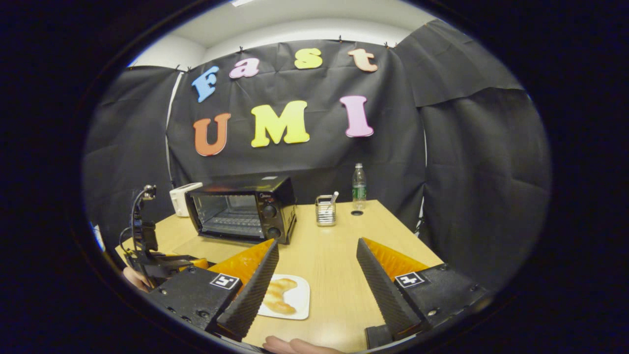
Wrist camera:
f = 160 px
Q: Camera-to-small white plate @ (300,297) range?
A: around 22.1 cm
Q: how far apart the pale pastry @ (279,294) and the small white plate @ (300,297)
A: around 4.0 cm
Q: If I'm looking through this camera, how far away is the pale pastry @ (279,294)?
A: around 22.0 cm
